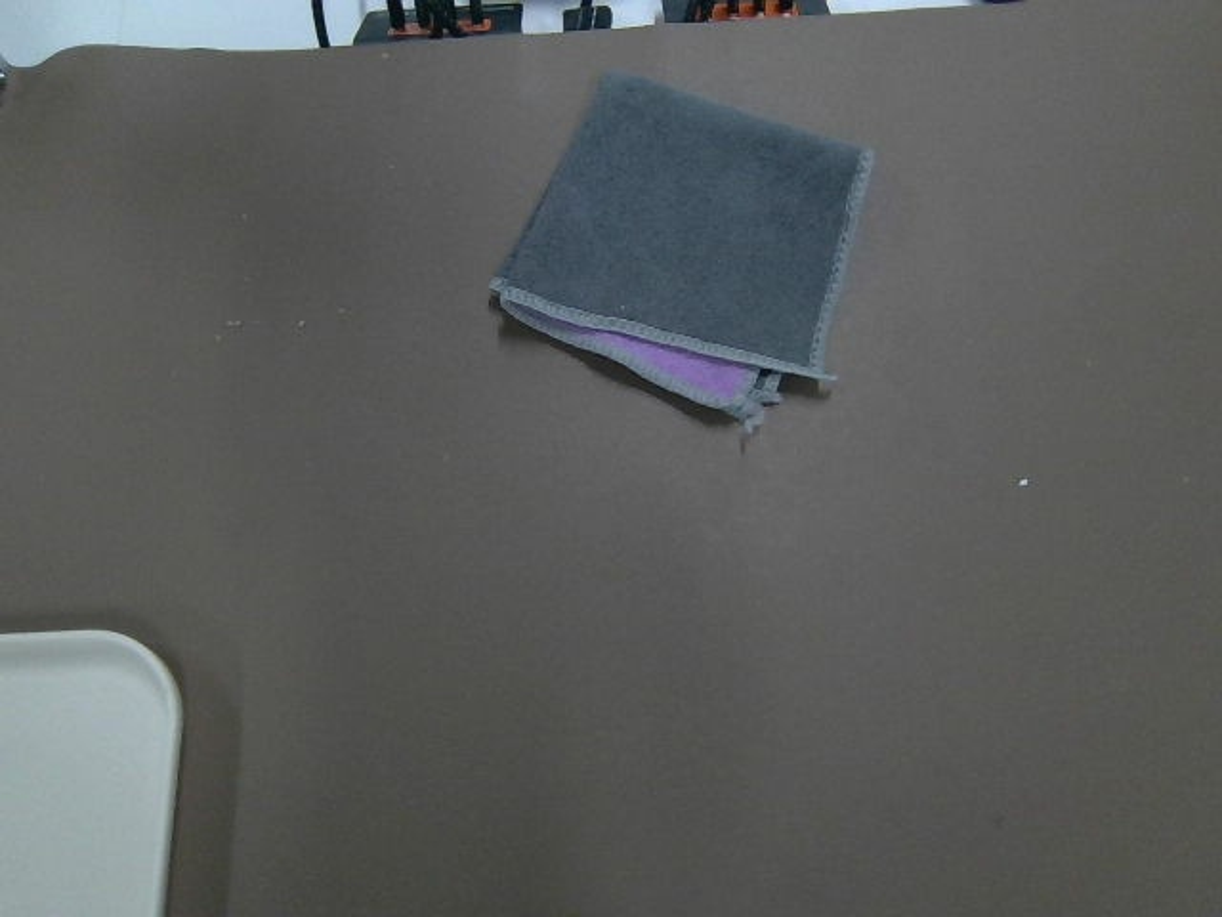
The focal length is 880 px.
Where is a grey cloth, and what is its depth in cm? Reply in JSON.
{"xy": [694, 220], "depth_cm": 36.1}
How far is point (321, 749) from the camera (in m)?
0.310
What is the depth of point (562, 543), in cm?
33.1
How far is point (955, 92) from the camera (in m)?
0.389
